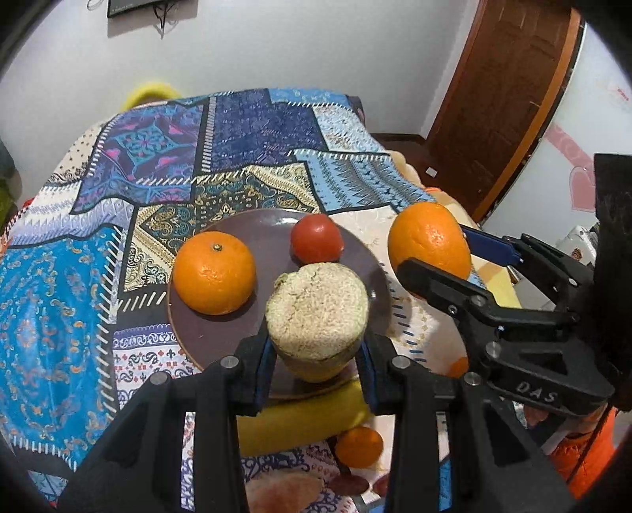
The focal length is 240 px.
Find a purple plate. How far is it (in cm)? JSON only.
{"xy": [221, 332], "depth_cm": 17.6}
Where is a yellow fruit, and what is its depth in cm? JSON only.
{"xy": [300, 422], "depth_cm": 13.0}
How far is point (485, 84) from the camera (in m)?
1.16
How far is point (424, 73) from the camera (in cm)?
136.7
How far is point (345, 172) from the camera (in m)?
0.37
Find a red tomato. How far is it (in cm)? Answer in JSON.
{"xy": [317, 239], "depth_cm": 21.4}
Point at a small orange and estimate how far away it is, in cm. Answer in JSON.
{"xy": [360, 446], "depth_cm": 12.5}
